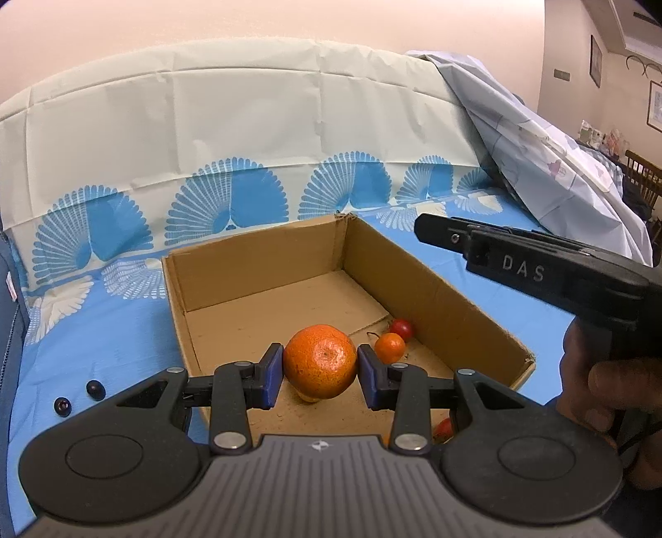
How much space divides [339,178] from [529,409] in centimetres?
69.3

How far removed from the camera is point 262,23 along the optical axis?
0.571 m

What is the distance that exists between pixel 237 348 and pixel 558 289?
0.349 meters

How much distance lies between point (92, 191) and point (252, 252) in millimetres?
350

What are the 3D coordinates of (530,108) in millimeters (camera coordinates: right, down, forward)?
(1260, -1019, 1345)

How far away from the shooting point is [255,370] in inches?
4.15

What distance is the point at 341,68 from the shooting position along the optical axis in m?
0.604

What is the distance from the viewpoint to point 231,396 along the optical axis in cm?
8.0

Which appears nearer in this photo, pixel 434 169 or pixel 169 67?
pixel 169 67

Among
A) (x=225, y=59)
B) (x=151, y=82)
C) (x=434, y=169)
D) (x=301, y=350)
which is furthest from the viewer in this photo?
(x=434, y=169)

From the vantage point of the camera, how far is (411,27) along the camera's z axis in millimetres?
758

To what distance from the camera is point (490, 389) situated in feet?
0.265

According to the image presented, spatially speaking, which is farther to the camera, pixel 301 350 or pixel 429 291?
pixel 429 291

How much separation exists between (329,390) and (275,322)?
292 millimetres

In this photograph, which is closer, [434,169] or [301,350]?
[301,350]

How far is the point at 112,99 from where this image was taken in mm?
394

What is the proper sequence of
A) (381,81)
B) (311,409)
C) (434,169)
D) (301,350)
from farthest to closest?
(434,169) → (381,81) → (311,409) → (301,350)

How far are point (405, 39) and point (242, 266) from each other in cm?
93.9

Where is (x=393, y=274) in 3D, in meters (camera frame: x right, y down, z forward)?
(0.096, -0.003, 0.410)

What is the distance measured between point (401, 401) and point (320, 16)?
3.045ft

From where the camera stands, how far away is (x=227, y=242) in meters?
0.386

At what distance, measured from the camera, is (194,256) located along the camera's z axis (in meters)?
0.369

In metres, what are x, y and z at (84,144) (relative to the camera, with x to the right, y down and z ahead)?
(-0.431, -0.239, 0.395)
